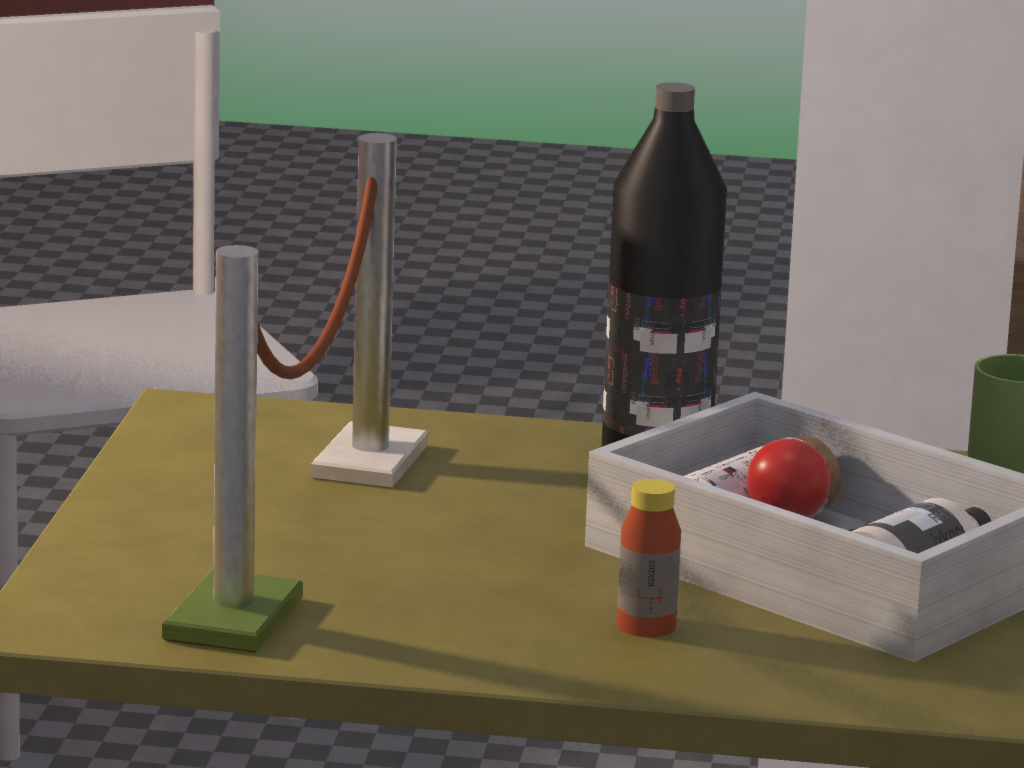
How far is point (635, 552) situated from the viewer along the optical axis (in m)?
2.417

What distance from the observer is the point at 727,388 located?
5.799m

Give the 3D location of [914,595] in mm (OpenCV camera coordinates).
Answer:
(278, 146, 2395)

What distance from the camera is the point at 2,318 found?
4540mm

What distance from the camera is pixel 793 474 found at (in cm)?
251.2

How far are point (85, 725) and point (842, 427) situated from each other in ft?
6.588

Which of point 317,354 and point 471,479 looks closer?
point 317,354

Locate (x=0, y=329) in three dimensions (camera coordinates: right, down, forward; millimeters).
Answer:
(-662, -71, 4496)

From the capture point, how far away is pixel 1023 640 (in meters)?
2.452

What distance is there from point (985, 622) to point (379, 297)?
54.4 centimetres

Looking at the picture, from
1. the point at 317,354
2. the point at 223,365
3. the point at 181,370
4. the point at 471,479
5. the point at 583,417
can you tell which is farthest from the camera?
the point at 583,417

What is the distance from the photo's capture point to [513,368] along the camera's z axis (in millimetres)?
5858

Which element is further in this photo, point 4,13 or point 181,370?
point 4,13

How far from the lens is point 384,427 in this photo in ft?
8.945

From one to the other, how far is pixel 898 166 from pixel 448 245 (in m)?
2.608

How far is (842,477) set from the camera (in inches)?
104.72

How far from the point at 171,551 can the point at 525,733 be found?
35.7 cm
